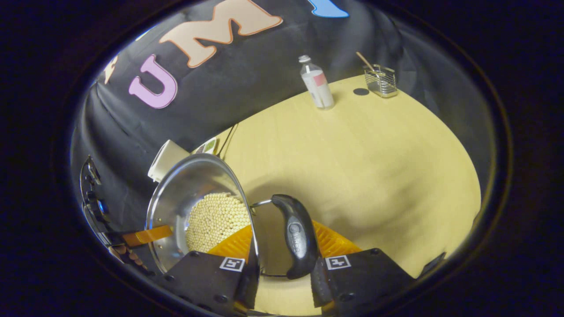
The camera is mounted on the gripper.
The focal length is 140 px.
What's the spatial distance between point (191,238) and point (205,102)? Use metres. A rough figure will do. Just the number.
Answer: 0.53
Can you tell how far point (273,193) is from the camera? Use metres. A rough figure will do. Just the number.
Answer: 0.30
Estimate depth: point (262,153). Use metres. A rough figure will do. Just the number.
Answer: 0.39
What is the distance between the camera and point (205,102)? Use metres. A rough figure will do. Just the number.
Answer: 0.45
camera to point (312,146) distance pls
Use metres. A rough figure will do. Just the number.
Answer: 0.32
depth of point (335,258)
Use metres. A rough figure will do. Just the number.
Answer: 0.06
